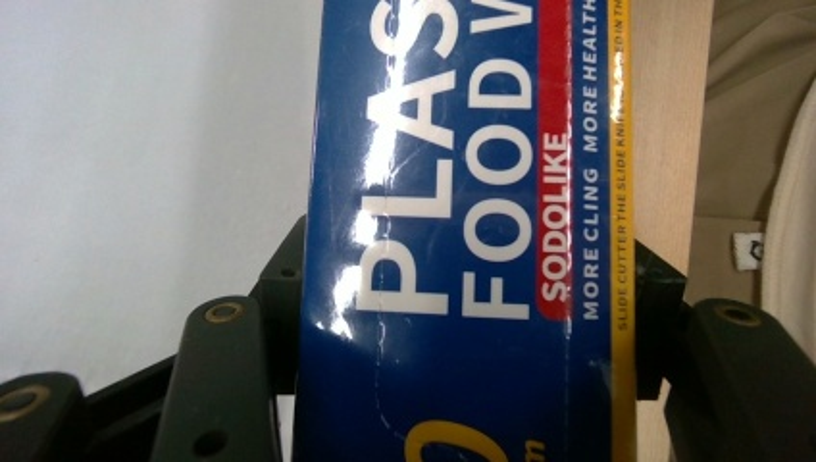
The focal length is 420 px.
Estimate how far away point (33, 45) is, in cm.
18.6
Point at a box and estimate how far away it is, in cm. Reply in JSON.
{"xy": [468, 320], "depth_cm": 7.2}
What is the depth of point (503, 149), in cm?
7.5
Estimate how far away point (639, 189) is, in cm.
20.3
